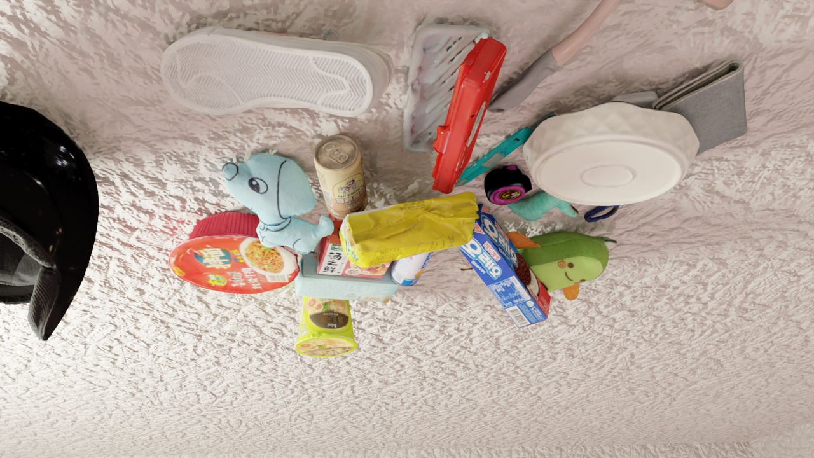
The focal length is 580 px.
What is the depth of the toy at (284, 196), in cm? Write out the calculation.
Edges: (250, 156), (310, 252)
True size ≈ 15.1 cm
Apparent size = √((310 - 250)² + (252 - 156)²) = 113 px
Depth = focal length · true size / apparent size = 580 · 15.1 / 113 = 77.5 cm
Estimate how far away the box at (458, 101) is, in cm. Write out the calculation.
Edges: (487, 29), (433, 190)
True size ≈ 18.9 cm
Apparent size = √((487 - 433)² + (190 - 29)²) = 170 px
Depth = focal length · true size / apparent size = 580 · 18.9 / 170 = 64.5 cm
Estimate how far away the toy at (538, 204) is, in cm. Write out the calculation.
Edges: (510, 209), (570, 203)
True size ≈ 9.0 cm
Apparent size = √((570 - 510)² + (209 - 203)²) = 60 px
Depth = focal length · true size / apparent size = 580 · 9.0 / 60 = 87.0 cm
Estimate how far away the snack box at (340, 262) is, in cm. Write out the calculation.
Edges: (317, 263), (390, 263)
True size ≈ 11.7 cm
Apparent size = 390 - 317 = 73 px
Depth = focal length · true size / apparent size = 580 · 11.7 / 73 = 93.0 cm
